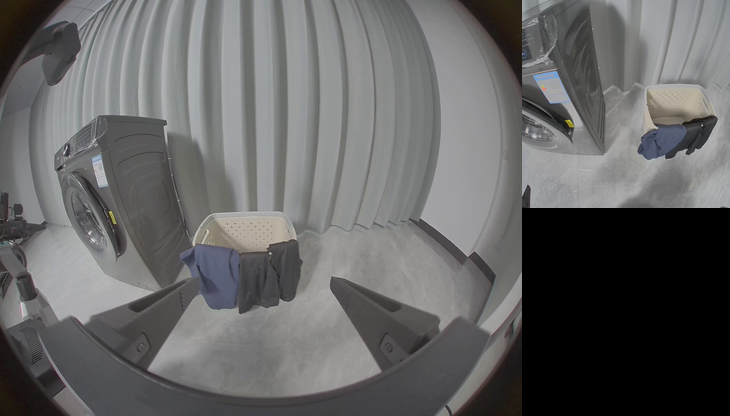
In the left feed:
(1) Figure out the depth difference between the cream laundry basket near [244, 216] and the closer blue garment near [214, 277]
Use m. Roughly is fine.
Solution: 0.23
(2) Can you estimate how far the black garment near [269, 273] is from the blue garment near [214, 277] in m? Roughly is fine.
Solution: 0.19
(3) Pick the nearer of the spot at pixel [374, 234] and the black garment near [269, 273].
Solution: black garment near [269, 273]
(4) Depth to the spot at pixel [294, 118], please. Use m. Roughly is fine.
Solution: 0.75
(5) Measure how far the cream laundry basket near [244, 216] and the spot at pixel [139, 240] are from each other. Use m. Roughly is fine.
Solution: 0.48
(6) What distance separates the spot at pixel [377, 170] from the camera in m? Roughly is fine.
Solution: 0.87
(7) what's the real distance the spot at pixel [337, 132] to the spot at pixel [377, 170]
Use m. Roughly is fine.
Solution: 0.47
